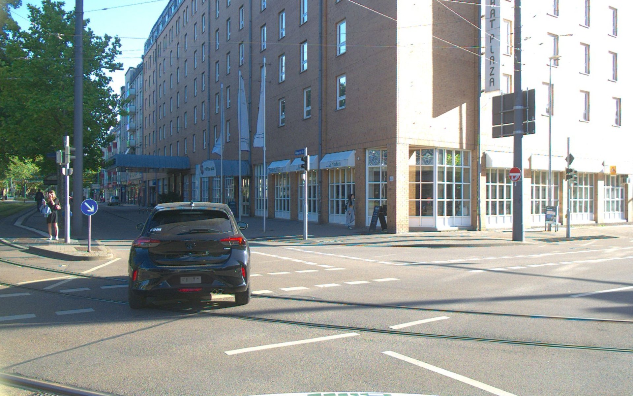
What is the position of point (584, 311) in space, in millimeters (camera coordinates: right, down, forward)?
(3648, 1537, 7395)

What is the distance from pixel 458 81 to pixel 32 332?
76.3ft

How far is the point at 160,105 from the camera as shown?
7268cm

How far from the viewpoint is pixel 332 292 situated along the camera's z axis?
9070 millimetres

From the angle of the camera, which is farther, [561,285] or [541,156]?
[541,156]

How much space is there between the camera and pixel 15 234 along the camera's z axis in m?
22.8

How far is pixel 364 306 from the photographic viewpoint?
7819 millimetres

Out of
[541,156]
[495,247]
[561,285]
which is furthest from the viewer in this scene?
[541,156]

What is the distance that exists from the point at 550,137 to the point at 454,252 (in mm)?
14018

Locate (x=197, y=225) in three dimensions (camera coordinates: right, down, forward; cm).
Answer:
(-168, 39, 721)

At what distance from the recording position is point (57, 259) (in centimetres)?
1390

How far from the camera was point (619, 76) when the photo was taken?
34934 mm

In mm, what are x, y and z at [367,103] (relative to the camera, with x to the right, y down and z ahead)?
(2235, -4262, 26027)

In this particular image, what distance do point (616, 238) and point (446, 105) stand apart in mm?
9456

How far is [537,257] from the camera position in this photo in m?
15.0

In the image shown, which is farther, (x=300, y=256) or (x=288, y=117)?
(x=288, y=117)

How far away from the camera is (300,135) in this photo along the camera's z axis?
32649mm

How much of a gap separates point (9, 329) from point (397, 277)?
270 inches

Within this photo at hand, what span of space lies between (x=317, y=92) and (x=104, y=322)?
25.0 meters

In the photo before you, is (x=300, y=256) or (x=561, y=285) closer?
(x=561, y=285)

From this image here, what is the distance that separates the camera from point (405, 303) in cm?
801

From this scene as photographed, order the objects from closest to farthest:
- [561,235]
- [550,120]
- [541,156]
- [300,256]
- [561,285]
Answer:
[561,285], [300,256], [561,235], [550,120], [541,156]

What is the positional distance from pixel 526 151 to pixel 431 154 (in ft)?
22.2
